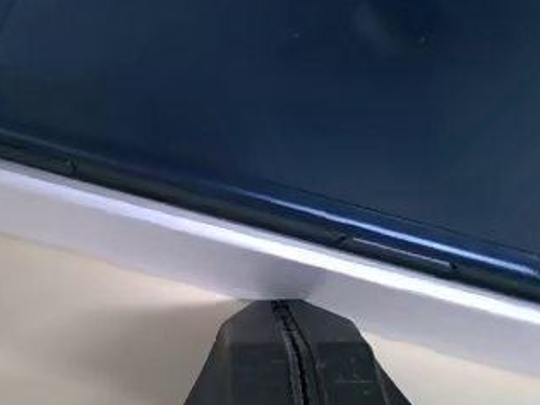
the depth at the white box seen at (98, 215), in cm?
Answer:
~8.7 centimetres
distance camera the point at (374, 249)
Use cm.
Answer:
~8.9 centimetres
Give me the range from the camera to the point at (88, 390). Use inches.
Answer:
~3.6 inches
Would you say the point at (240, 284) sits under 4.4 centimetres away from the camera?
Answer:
No
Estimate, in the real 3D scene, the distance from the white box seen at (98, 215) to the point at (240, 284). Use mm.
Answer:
~22 millimetres
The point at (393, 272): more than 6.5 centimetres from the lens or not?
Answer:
Yes
